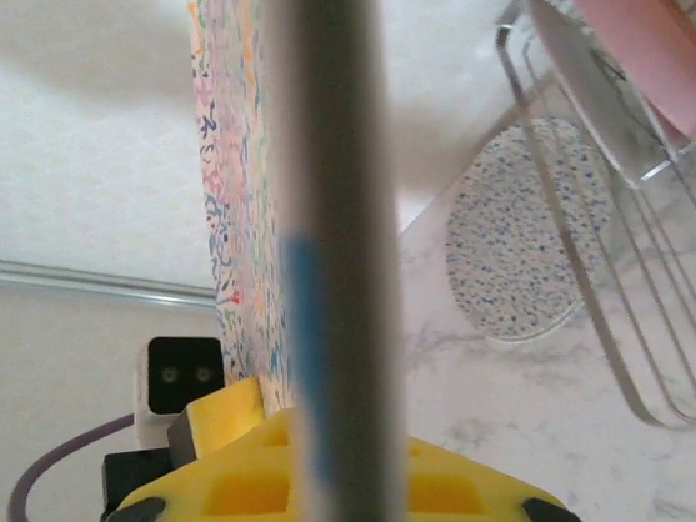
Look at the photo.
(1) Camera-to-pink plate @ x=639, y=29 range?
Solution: approx. 27.8 centimetres
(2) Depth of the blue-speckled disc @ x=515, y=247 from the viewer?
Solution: approx. 56.2 centimetres
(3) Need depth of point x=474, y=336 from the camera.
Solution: approx. 62.7 centimetres
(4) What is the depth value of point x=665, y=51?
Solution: approx. 28.0 centimetres
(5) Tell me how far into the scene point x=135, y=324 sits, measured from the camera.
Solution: approx. 90.2 centimetres
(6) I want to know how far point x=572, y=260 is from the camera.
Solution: approx. 48.1 centimetres
